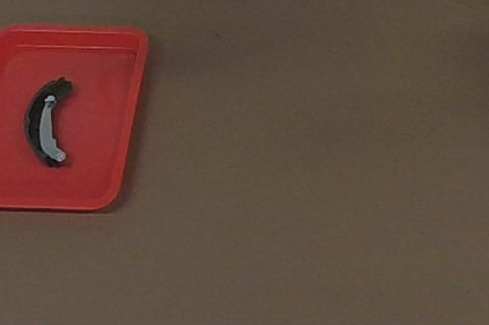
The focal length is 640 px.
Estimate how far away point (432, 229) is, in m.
0.92
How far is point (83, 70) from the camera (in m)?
1.07
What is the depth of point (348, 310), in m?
0.86
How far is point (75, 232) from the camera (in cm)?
90.9
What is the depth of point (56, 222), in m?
0.92
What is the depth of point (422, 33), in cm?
113.9
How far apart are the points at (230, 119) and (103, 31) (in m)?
0.28
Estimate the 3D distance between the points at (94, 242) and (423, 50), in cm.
61.7
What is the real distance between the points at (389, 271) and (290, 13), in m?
0.50
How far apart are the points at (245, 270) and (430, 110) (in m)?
0.39
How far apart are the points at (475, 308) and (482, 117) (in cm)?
31.2
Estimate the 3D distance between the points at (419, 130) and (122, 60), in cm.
50.9
